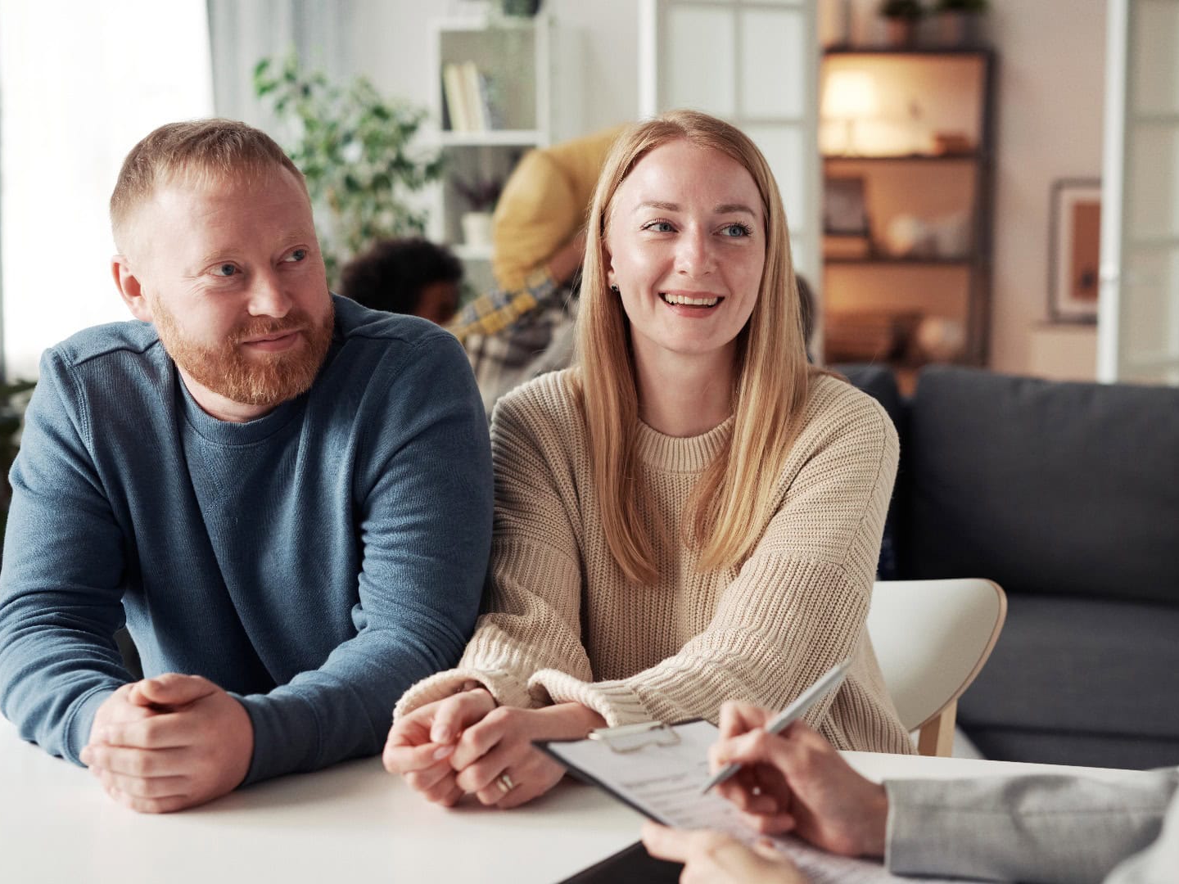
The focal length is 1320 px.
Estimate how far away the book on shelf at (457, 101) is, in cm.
502.0
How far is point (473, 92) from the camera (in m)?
5.004
